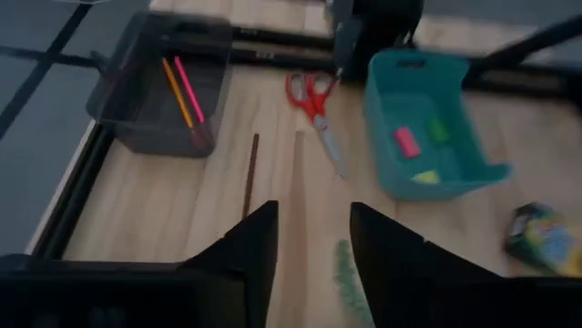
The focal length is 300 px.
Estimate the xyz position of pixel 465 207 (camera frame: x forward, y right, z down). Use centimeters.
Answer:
(39.5, 23.3, 5.5)

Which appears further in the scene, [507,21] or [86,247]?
[507,21]

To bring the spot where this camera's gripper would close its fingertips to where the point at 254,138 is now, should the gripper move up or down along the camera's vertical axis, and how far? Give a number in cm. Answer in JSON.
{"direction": "up", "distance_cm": 5.8}

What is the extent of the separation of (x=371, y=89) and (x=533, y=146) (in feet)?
0.949

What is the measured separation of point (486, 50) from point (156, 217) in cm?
63.4

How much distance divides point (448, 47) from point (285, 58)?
1.038ft

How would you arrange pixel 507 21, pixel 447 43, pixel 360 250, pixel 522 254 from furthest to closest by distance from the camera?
pixel 507 21 → pixel 447 43 → pixel 522 254 → pixel 360 250

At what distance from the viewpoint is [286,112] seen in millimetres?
445

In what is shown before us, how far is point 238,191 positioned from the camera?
378 millimetres

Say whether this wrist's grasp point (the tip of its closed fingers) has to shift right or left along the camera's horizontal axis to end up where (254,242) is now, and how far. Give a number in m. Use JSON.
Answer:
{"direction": "left", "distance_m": 0.020}

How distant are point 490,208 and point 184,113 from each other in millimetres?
445

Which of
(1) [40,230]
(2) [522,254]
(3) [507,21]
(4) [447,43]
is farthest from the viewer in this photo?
(3) [507,21]

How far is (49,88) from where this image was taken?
4.849 feet

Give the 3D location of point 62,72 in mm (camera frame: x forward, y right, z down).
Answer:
(1537, -1217, -497)

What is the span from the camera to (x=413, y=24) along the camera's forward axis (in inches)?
15.78

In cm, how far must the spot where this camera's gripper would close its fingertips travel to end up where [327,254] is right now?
25.6

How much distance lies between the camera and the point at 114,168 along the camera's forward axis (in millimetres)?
378

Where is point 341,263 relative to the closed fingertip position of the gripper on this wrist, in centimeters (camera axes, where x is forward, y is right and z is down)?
(23.5, 4.7, 9.4)

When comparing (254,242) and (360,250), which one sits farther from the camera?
(360,250)

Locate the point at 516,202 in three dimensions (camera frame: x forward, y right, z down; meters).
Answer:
(0.405, 0.312, 0.050)

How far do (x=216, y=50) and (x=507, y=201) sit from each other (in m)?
0.483

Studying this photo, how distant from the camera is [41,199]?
1197mm

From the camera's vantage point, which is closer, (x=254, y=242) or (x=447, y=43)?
(x=254, y=242)

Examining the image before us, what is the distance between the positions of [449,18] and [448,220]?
0.469m

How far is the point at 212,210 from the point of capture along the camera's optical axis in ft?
1.191

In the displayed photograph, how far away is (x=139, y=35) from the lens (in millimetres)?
433

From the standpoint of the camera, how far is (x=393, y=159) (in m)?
0.328
